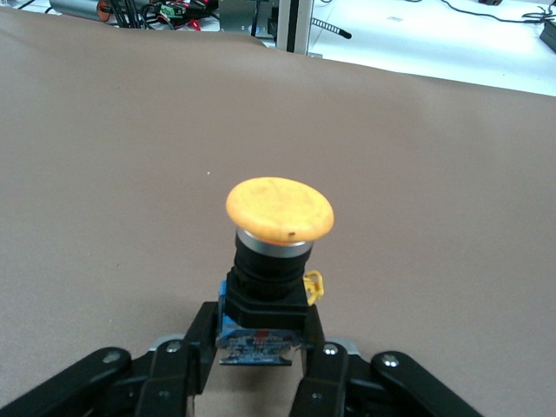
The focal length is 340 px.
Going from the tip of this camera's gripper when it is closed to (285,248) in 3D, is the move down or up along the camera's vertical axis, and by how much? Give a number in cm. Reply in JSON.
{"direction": "up", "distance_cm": 5.0}

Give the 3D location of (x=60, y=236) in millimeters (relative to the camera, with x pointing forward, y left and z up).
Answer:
(219, 145, -16)

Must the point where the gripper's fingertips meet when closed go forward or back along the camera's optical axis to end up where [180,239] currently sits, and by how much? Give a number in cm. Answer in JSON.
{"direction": "forward", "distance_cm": 6.1}

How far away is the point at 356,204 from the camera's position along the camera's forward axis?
26.2 centimetres

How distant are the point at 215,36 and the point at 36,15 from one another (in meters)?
0.29

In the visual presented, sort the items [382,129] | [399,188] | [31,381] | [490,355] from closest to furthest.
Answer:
[31,381], [490,355], [399,188], [382,129]

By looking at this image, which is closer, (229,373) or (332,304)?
(229,373)

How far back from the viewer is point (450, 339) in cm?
18.8

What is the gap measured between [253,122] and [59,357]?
25.2cm

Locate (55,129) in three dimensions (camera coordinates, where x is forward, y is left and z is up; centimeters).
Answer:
(30.7, 20.8, 7.6)

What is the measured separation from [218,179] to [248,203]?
0.542 ft

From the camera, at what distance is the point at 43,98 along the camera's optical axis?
13.61 inches

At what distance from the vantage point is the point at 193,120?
1.096 feet

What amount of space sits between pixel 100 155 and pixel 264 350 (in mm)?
231

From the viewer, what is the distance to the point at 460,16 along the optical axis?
736 mm

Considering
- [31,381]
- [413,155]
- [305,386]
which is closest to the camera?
[305,386]

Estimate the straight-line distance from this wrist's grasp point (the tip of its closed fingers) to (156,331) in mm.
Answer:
58

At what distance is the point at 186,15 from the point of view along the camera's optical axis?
0.56 metres

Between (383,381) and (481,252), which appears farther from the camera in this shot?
(481,252)

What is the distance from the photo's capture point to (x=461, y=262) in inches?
8.95

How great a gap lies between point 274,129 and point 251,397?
0.24m

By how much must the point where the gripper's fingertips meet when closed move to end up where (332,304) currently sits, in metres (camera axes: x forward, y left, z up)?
(0.034, -0.041, 0.008)

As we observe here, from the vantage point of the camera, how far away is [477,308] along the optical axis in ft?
0.67

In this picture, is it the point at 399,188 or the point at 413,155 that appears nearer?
the point at 399,188

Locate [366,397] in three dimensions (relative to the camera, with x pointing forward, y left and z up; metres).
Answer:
(0.105, -0.027, -0.058)

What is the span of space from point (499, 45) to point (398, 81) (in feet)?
1.03

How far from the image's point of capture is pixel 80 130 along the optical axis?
0.31 metres
